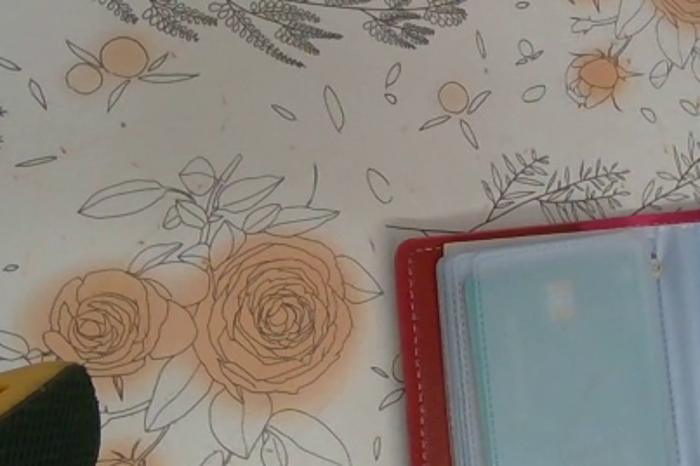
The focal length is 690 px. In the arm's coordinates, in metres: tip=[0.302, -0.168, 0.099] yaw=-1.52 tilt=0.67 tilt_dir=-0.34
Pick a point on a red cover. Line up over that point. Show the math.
Red cover: at (416, 261)
Where the gripper would land: (317, 330)
Gap right in the picture ≈ 0.025 m
Gap up in the picture ≈ 0.018 m
Picture right, in the arm's axes = (cos(yaw), sin(yaw)) = (cos(-1.52), sin(-1.52)) = (0.051, -0.999)
Picture up, in the arm's axes = (-sin(yaw), cos(yaw)) = (0.999, 0.051)
Move = gap right × picture right + gap up × picture up = 0.025 × (0.051, -0.999) + 0.018 × (0.999, 0.051) = (0.019, -0.024) m
New position = tip + move = (0.302, -0.168) + (0.019, -0.024) = (0.321, -0.192) m
Length of the move = √(0.019² + (-0.024)²) = 0.031 m
Lined up before moving (within 0.02 m)? 0.031 ≥ 0.02, so no
